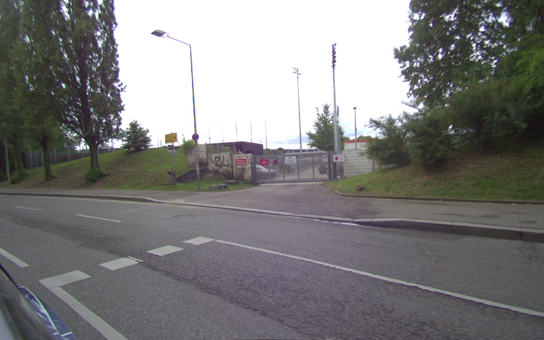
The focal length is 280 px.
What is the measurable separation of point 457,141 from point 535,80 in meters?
3.45

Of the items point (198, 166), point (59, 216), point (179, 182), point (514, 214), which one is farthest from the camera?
point (198, 166)

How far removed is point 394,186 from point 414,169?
1435 mm

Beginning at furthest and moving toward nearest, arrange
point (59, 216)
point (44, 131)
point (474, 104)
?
point (44, 131)
point (474, 104)
point (59, 216)

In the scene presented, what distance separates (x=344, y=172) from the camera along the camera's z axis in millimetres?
21671

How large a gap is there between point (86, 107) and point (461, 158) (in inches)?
1108

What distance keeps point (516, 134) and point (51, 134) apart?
38345 millimetres

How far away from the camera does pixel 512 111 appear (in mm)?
9154

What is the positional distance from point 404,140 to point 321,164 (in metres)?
6.56

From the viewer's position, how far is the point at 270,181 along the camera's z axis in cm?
1938

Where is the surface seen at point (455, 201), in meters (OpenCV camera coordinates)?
(5.47, 0.91, 8.25)

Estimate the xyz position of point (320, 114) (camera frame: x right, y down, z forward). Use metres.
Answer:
(12.97, -13.14, 70.20)

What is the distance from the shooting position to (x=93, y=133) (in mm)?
23186

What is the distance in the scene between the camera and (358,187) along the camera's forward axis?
11.2m

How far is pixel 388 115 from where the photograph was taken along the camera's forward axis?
12718 mm

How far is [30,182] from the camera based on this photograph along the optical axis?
109ft

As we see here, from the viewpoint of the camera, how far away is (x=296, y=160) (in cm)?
1897

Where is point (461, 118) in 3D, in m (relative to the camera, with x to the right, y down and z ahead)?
(6.84, -1.75, 10.01)

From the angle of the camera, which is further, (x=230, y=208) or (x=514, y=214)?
(x=230, y=208)

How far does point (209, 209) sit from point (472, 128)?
9952mm

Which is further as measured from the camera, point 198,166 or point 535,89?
point 198,166

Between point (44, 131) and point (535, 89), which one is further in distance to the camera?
point (44, 131)

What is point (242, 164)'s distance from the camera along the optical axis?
2003cm
